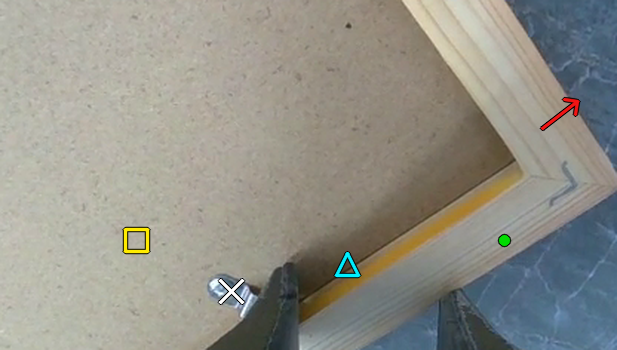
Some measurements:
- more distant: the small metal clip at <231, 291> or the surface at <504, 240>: The small metal clip at <231, 291>
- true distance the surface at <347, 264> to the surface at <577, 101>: 6.7 centimeters
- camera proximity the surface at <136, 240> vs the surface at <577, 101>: The surface at <577, 101>
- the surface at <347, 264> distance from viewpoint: 15.9 centimeters
